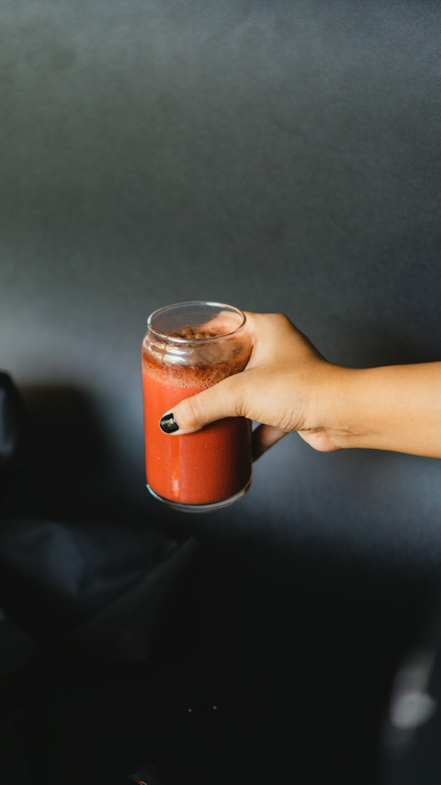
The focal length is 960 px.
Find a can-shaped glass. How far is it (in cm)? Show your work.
Position in the image: (184, 374)
Opposite edges: (192, 302), (199, 511)
Apparent size = √((199 - 192)² + (511 - 302)²) = 209 px
Real size ≈ 14.2 cm
Distance from the camera = focal length × real size / apparent size = 960 × 14.2 / 209 = 65.2 cm
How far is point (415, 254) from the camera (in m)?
0.905
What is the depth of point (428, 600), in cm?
89.2
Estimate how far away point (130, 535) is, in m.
0.881
